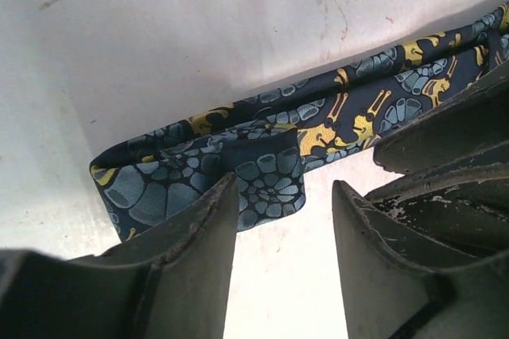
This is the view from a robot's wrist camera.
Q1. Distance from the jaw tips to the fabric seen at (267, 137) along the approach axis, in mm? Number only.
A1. 17

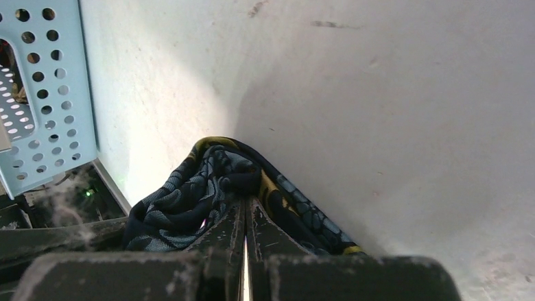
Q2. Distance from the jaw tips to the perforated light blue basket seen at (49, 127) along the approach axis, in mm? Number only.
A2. 106

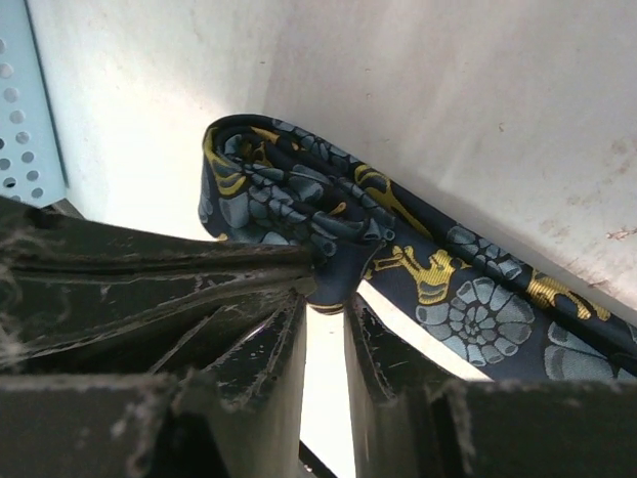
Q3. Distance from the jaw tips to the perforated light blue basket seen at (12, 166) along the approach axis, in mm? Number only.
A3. 149

